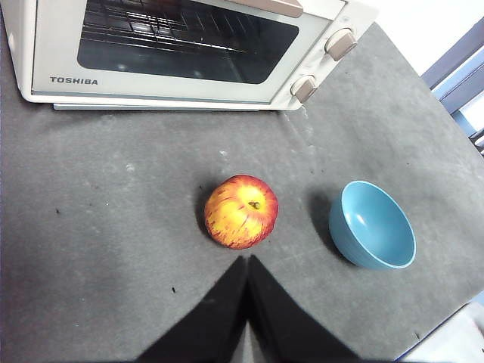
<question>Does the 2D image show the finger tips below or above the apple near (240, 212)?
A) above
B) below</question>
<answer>B)</answer>
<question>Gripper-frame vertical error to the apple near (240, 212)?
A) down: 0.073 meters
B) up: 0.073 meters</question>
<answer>A)</answer>
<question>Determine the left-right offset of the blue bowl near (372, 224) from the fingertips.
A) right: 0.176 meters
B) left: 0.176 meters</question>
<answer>A)</answer>
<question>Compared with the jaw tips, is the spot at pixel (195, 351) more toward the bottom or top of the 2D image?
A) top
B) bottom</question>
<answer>B)</answer>
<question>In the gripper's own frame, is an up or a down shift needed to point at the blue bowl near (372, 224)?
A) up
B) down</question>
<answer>B)</answer>
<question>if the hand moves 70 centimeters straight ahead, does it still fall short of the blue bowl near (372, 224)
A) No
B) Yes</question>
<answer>A)</answer>
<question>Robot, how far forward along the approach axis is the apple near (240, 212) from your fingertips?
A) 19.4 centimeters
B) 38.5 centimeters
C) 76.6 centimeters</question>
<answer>A)</answer>
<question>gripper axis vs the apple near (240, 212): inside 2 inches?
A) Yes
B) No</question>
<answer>B)</answer>
